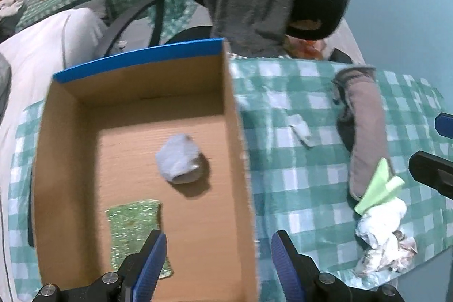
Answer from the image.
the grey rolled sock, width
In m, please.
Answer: 0.055 m.
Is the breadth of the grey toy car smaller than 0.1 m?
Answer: No grey toy car visible.
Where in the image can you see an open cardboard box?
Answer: [146, 94]
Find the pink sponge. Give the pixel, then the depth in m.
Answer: Pink sponge not visible.
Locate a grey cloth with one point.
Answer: [365, 134]
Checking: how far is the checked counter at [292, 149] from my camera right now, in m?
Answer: 0.302 m.
